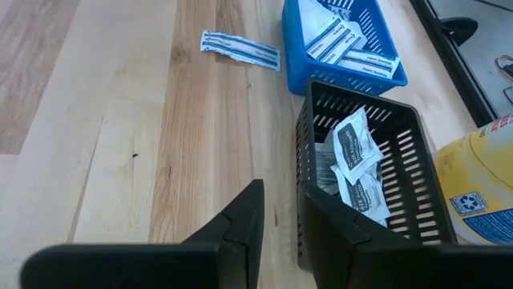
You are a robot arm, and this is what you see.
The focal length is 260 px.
TCP correction for the blue tray @ (341, 40)	Right 76 millimetres, then up 64 millimetres.
depth at the blue tray @ (341, 40)	272 millimetres.
